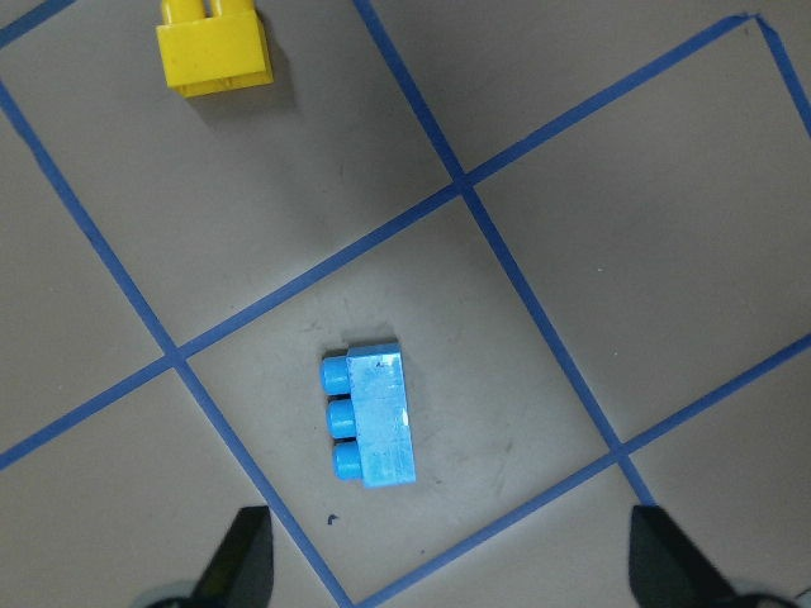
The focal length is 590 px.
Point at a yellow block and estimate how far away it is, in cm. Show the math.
Pixel: (216, 53)
Endpoints: (160, 51), (263, 34)
Apparent size = √((263 − 160)² + (51 − 34)²) = 104 px
True size ≈ 6.3 cm
Distance = focal length × true size ÷ apparent size = 590 × 6.3 ÷ 104 = 35.7 cm
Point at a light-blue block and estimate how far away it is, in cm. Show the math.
Pixel: (373, 417)
Endpoints: (359, 347), (376, 486)
Apparent size = √((376 − 359)² + (486 − 347)²) = 140 px
True size ≈ 9.6 cm
Distance = focal length × true size ÷ apparent size = 590 × 9.6 ÷ 140 = 40.5 cm
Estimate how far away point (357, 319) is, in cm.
40.7
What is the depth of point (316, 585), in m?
0.429
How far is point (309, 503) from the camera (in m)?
0.421
